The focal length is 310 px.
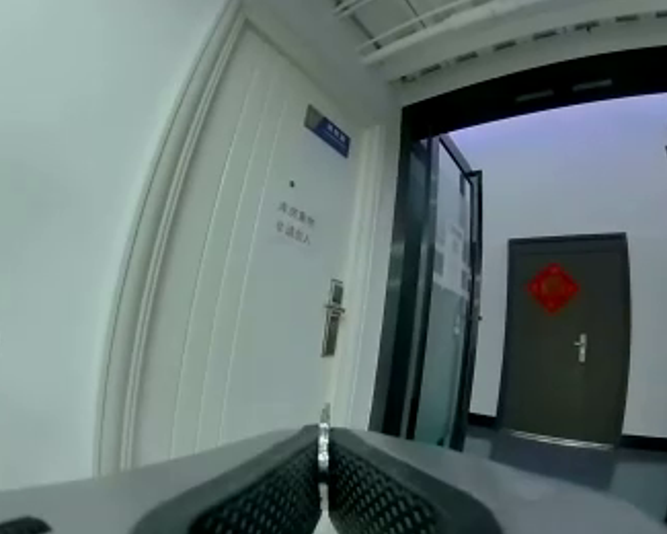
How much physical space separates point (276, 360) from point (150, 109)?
905 millimetres

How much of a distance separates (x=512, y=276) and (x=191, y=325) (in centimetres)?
381.6

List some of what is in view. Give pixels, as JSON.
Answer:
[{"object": "key", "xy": [323, 430]}]

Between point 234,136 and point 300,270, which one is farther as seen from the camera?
point 300,270

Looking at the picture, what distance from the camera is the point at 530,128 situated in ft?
12.429

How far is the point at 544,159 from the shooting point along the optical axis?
3.585 m

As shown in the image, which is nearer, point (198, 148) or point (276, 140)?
point (198, 148)

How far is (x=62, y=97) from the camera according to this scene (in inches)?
21.80

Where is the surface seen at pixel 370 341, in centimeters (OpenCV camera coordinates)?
(18.1, 36.4, 147.6)

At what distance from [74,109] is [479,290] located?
93.99 inches

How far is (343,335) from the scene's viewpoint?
4.469 feet

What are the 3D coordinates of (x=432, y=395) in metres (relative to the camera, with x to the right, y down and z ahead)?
(0.563, 0.724, 1.636)

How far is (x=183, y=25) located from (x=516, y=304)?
4.008m

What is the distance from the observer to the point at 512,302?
3.521 metres

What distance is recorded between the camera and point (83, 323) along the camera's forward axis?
1.973 feet

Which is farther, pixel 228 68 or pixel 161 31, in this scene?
pixel 228 68

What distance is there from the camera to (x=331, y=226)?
1367mm

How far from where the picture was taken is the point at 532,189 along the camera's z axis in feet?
11.932
